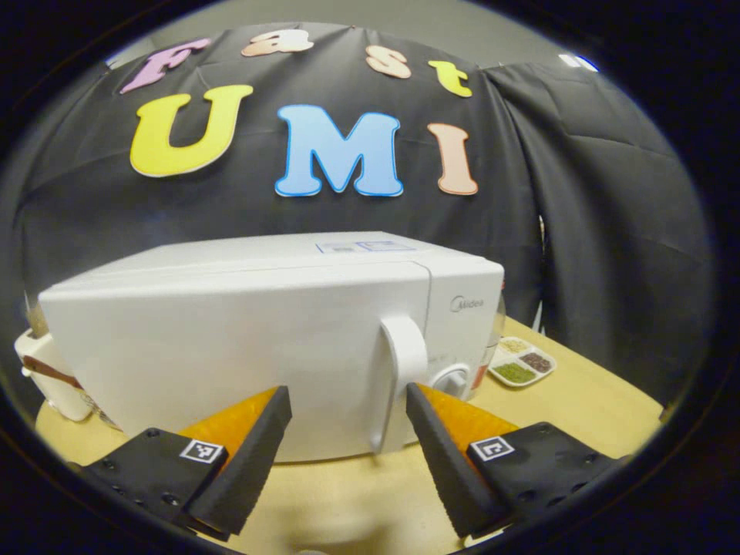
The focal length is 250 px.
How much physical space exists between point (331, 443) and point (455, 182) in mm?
886

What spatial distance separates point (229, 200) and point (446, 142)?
0.76m

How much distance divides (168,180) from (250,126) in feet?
0.90

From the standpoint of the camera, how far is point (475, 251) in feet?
2.79

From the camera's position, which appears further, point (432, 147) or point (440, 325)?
point (432, 147)

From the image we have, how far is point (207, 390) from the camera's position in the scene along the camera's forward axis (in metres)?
0.14

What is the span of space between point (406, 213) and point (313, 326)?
660 millimetres

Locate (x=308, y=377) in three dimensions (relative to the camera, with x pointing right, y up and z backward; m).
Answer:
(-0.042, -0.081, -0.158)

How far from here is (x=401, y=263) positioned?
0.583 feet

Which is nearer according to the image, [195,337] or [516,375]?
[195,337]

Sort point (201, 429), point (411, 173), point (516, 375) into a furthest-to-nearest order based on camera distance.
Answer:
1. point (411, 173)
2. point (516, 375)
3. point (201, 429)

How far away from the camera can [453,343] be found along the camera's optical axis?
0.19 meters

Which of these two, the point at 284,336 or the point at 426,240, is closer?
the point at 284,336

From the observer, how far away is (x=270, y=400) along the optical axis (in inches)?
4.55

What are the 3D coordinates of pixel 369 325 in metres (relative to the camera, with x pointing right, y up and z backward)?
(0.000, -0.036, -0.160)

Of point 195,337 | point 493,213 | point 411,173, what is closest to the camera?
point 195,337

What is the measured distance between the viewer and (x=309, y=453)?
191mm

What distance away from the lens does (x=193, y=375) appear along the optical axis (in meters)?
0.13

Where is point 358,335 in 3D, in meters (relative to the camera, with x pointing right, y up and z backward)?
(-0.007, -0.044, -0.160)

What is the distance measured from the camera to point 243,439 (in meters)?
0.07

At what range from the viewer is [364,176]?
65.4 centimetres

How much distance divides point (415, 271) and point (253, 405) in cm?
13.7

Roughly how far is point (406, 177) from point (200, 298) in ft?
2.39
